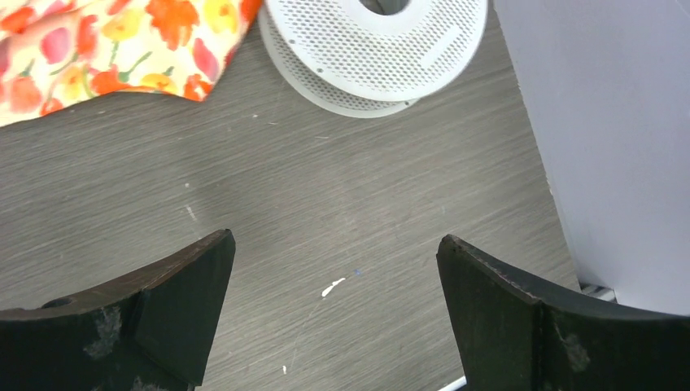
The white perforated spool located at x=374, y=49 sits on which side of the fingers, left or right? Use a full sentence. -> To grasp the white perforated spool located at x=374, y=49, the jaws have to slide right.
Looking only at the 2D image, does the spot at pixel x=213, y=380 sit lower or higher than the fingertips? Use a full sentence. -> In the 2D image, the spot at pixel x=213, y=380 appears lower than the fingertips.
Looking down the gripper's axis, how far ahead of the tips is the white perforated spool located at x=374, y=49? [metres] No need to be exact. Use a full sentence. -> Along where the gripper points, the separation between its tips and the white perforated spool located at x=374, y=49 is 0.20 m.
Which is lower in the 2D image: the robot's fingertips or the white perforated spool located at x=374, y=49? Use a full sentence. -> In the 2D image, the robot's fingertips appear lower than the white perforated spool located at x=374, y=49.
